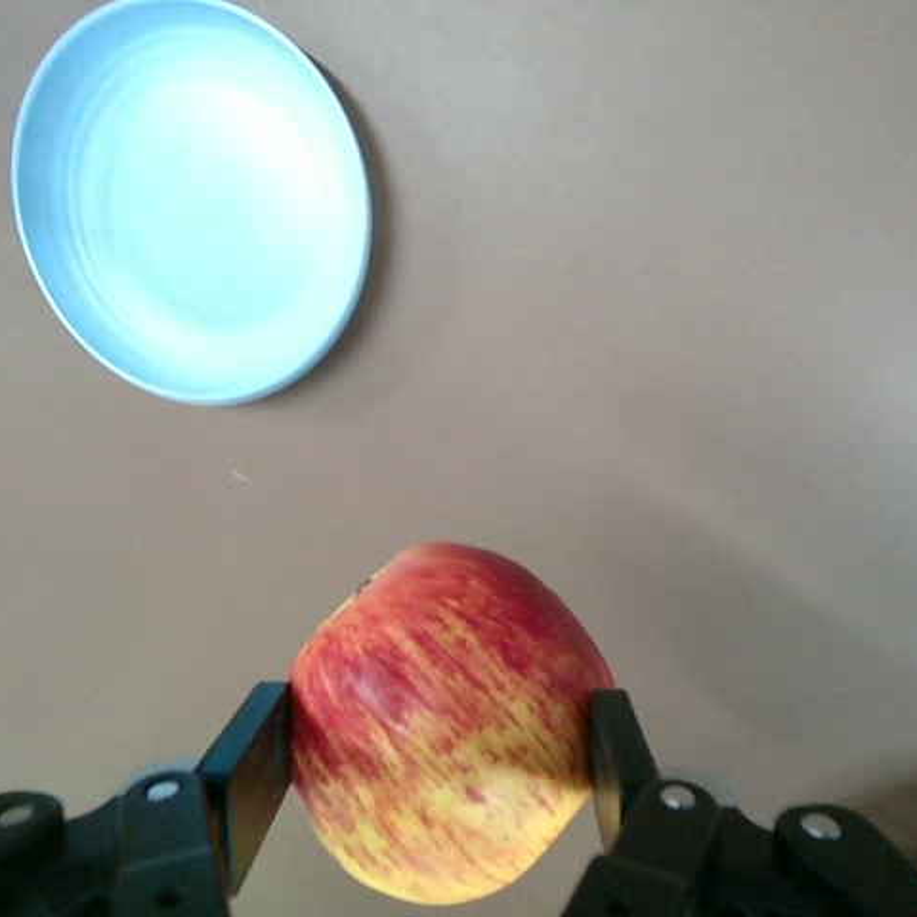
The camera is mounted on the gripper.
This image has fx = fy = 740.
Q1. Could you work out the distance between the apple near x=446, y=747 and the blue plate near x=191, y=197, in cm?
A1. ~35.9 centimeters

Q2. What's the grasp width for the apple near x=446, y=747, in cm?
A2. ~6.7 centimeters

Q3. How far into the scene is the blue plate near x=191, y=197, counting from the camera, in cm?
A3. ~39.4 centimeters

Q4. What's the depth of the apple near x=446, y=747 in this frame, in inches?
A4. ~5.2 inches

